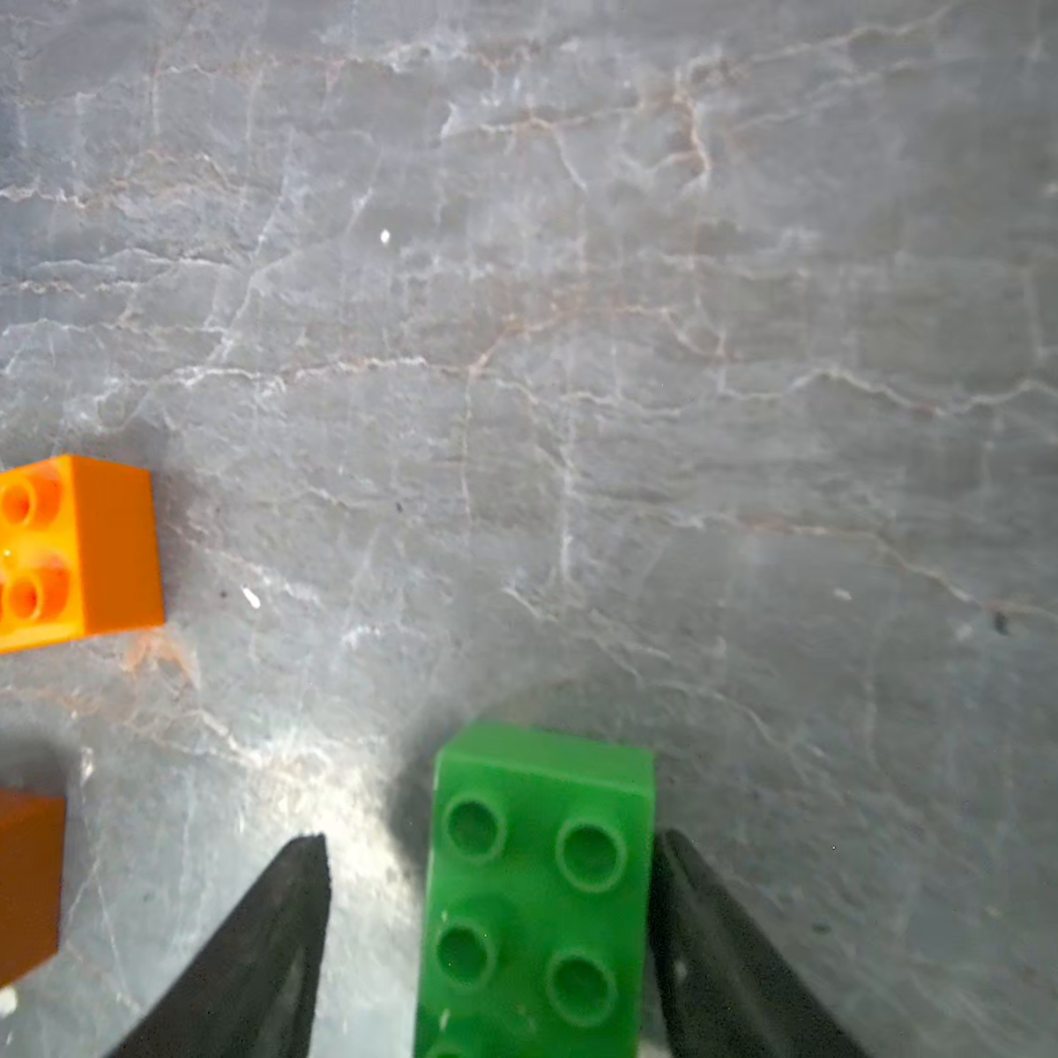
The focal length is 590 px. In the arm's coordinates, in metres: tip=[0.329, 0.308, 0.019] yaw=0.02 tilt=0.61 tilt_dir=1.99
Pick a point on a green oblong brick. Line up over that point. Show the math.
Green oblong brick: pixel (538, 878)
Going straight down, the gripper lands at: (488, 865)
Offset right in the picture ~ 0.010 m
Offset up in the picture ~ 0.004 m
Picture right, in the arm's axes = (cos(yaw), sin(yaw)) = (cos(0.02), sin(0.02)) = (1.000, 0.020)
Picture up, in the arm's axes = (-sin(yaw), cos(yaw)) = (-0.020, 1.000)
Move = offset right * picture right + offset up * picture up = 0.010 * (1.000, 0.020) + 0.004 * (-0.020, 1.000) = (0.010, 0.004) m
Target = tip + move = (0.329, 0.308) + (0.010, 0.004) = (0.339, 0.312) m
Distance to move = sqrt(0.010**2 + 0.004**2) = 0.011 m
Already lined up (within 0.02 m)? 0.011 < 0.02, so yes
